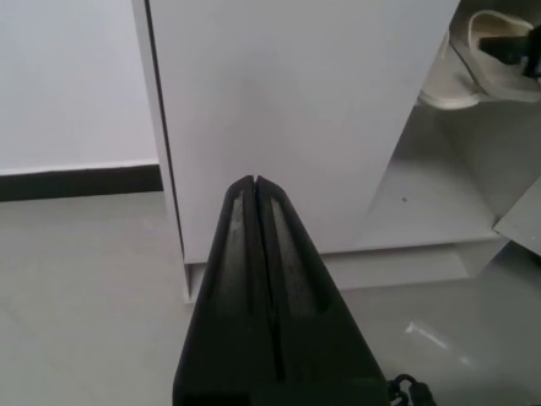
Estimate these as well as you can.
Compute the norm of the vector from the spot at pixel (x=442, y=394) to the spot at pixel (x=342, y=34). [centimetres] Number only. 46.1
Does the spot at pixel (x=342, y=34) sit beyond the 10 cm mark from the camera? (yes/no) yes
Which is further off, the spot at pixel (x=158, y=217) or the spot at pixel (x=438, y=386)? spot at pixel (x=158, y=217)
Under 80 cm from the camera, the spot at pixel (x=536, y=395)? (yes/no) yes
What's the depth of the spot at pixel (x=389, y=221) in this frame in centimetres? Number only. 52.2
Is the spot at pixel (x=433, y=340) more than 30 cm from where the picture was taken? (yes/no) yes
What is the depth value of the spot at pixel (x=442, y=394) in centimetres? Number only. 52.3
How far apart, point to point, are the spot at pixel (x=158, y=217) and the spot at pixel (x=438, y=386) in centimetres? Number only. 44.9
